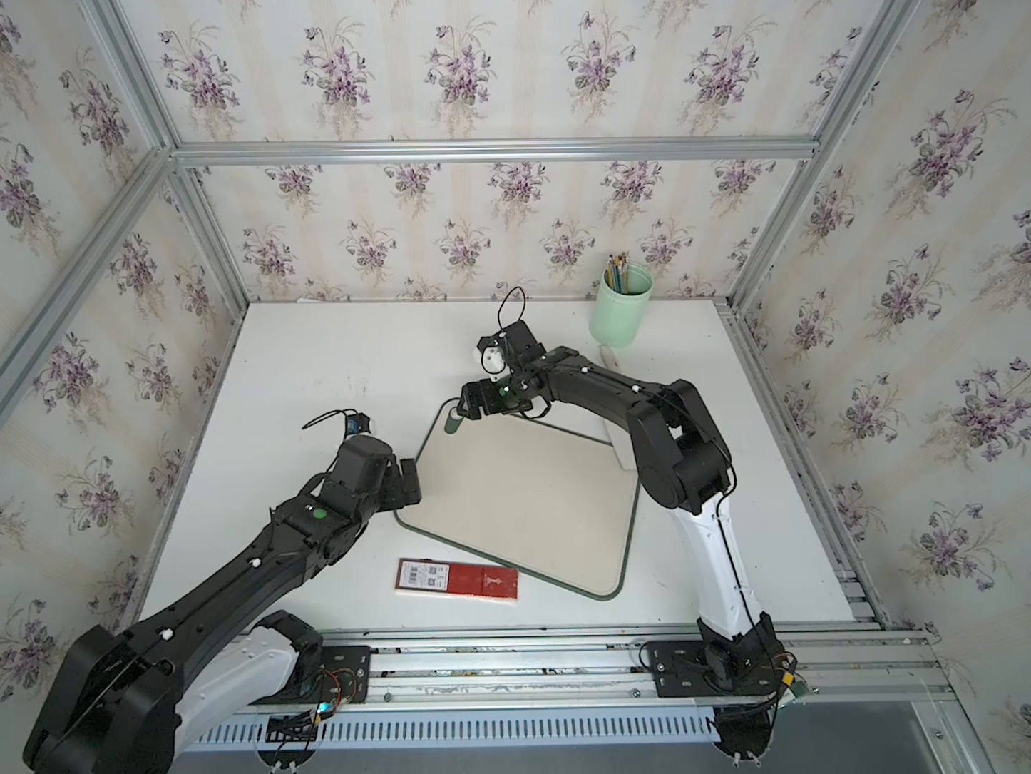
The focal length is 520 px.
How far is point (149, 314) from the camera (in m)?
0.932
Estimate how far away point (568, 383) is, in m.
0.721
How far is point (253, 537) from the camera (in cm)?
55.4
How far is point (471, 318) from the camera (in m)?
1.230
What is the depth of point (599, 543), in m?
0.859
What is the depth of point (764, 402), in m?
1.080
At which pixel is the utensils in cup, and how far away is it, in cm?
(617, 267), 105.0 cm
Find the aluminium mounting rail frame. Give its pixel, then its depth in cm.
(428, 668), 76.1 cm
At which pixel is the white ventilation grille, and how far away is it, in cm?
(337, 727), 71.0 cm
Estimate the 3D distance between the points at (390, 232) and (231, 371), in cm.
45.2
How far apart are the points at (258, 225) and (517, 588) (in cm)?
89.2
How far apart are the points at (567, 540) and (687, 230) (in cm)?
71.8
